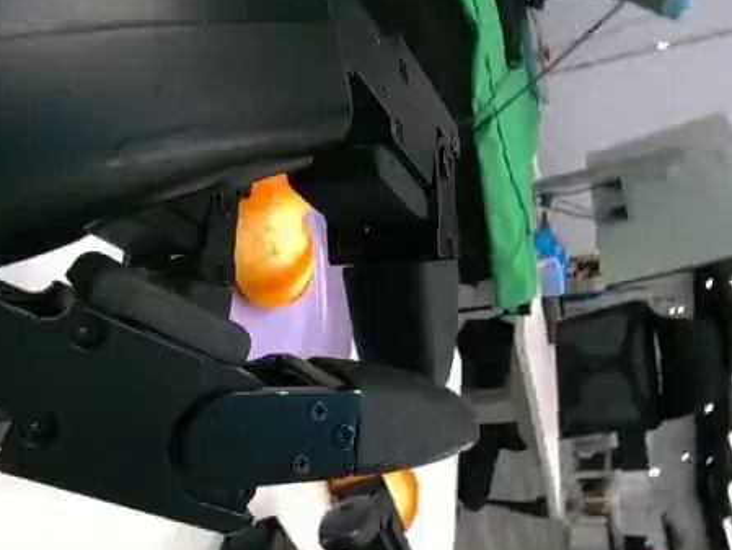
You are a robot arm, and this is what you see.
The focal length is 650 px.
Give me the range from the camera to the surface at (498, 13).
The surface at (498, 13) sits about 1.12 meters away.
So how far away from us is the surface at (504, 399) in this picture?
It's 1.35 meters away.
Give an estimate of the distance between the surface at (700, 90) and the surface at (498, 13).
About 1.29 meters apart.
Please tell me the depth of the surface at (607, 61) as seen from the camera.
About 2.08 meters from the camera.
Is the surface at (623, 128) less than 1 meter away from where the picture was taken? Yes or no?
no
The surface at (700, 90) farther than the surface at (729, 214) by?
Roughly 0.77 meters farther from the camera.
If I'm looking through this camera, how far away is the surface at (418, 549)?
I'd say 0.61 meters.
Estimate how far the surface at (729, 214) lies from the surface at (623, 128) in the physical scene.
Roughly 0.97 meters.
